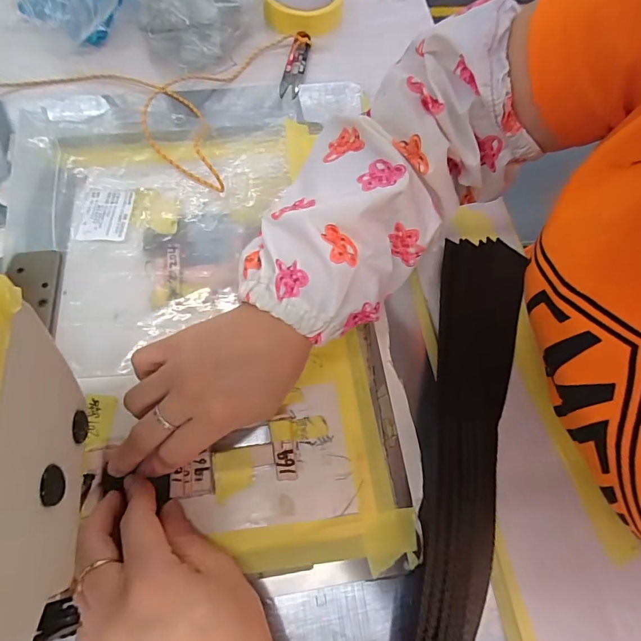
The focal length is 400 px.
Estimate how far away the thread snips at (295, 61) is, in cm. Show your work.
Edge pixels: (301, 31), (282, 99)
True size ≈ 7.7 cm
Size in pixels = √((301 - 282)² + (99 - 31)²) = 71 px
Distance from the camera = focal length · true size / size in pixels = 400 · 7.7 / 71 = 43.4 cm
